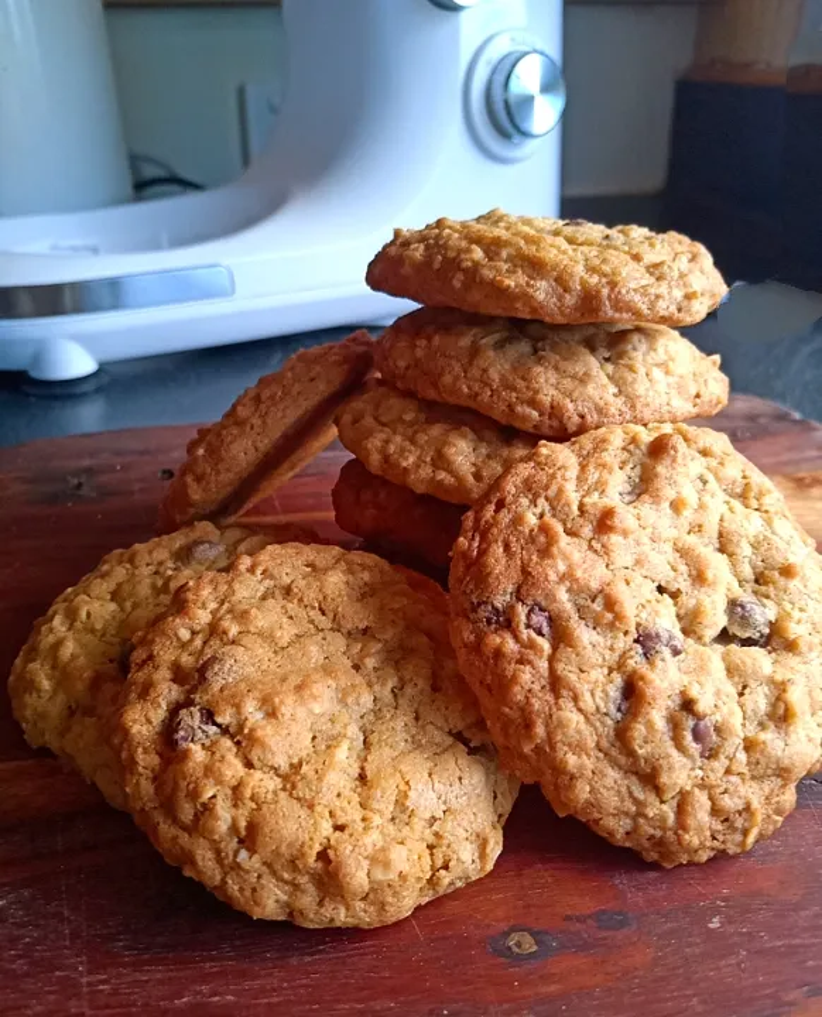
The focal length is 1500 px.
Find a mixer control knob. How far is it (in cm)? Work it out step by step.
Position in the image: (526, 95)
Opposite edges: (520, 137), (533, 50)
Span in pixels = sqrt((533 - 520)^2 + (137 - 50)^2) = 88 px
Actual span ≈ 4.6 cm
Depth = focal length * actual span / span in pixels = 1500 * 4.6 / 88 = 78.4 cm
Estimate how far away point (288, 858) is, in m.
0.481
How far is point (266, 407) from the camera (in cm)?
58.4
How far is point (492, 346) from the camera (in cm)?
55.4
